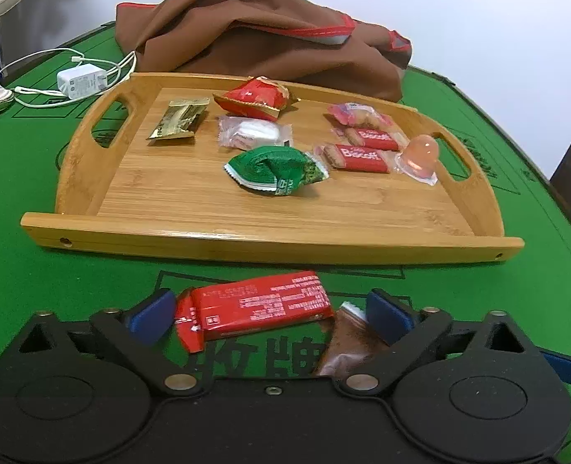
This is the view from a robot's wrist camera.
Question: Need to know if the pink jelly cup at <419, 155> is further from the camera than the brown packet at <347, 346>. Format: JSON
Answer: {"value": true}

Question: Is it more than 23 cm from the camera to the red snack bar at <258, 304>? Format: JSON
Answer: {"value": false}

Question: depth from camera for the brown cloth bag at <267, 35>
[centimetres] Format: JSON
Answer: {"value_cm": 30.8}

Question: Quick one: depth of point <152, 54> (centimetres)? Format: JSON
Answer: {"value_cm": 29.7}

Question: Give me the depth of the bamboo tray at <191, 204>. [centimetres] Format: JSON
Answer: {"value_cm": 19.7}

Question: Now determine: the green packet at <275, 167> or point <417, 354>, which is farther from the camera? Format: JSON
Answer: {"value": "green packet at <275, 167>"}

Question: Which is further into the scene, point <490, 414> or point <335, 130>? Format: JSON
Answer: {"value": "point <335, 130>"}

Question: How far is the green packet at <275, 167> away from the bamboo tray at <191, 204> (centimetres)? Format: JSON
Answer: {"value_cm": 6.0}

